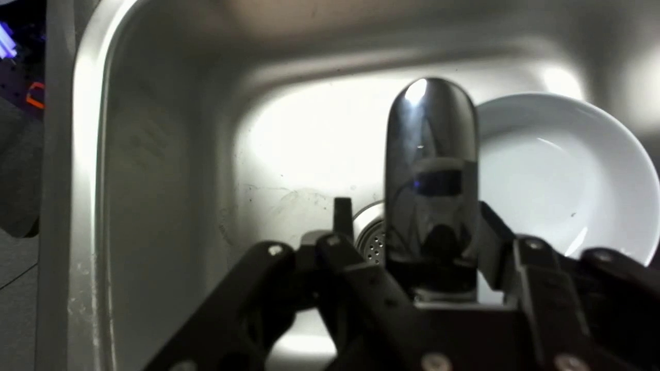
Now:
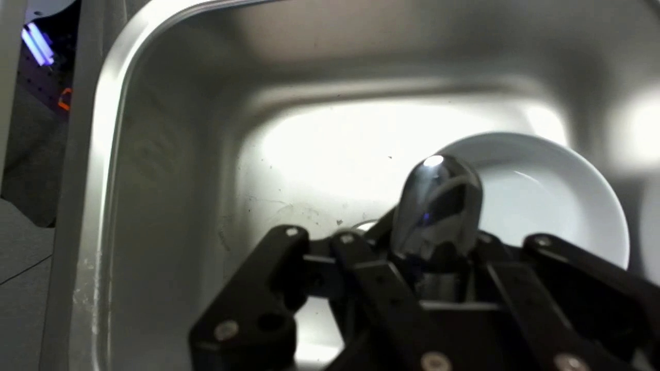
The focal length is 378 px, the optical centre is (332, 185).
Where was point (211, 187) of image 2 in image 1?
[207, 177]
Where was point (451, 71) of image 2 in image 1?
[457, 36]
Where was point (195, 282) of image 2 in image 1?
[199, 280]
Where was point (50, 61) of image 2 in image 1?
[13, 53]
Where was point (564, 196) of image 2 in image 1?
[585, 158]
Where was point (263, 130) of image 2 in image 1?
[259, 112]
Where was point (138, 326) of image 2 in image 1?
[144, 333]
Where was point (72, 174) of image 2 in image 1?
[54, 170]
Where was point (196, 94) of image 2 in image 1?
[184, 76]
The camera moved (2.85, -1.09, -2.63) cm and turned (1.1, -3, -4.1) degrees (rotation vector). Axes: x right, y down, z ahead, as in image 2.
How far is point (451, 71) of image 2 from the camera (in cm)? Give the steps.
Same point in image 1: (457, 36)
Lens distortion: small
Without the rotation = (457, 36) rotated by (-1.1, 3, 4.1) degrees = (489, 52)
Parallax in x = 489 - 451 = 38 px
Pixels from centre = 489 - 332 = 157 px
Depth = (focal length × move right - pixels from centre × move ahead) / parallax = (378 × 2.85 - 157 × (-2.63)) / 38 = (1077.3 - (-412.91)) / 38 = 1490.21 / 38 = 39.2 cm
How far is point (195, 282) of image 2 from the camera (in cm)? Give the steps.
Same point in image 1: (199, 280)
Lens distortion: small
Without the rotation = (199, 280) rotated by (-1.1, 3, 4.1) degrees = (214, 277)
Parallax in x = 214 - 195 = 19 px
Pixels from centre = 214 - 332 = -118 px
Depth = (focal length × move right - pixels from centre × move ahead) / parallax = (378 × 2.85 - (-118) × (-2.63)) / 19 = (1077.3 - 310.34) / 19 = 766.96 / 19 = 40.4 cm
